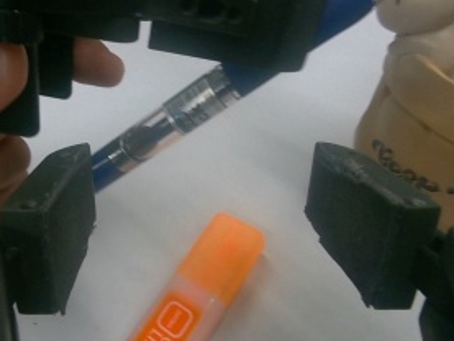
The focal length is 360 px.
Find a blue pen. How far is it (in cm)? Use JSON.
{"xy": [231, 81], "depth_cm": 8.5}
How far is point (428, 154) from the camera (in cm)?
12.5
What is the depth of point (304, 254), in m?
0.163
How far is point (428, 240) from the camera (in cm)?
7.9
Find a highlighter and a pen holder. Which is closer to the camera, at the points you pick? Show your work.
Highlighter: at (171, 336), depth ≈ 13.7 cm
Pen holder: at (441, 130), depth ≈ 11.6 cm
Compare the depths: 11.6 < 13.7
Closer: pen holder
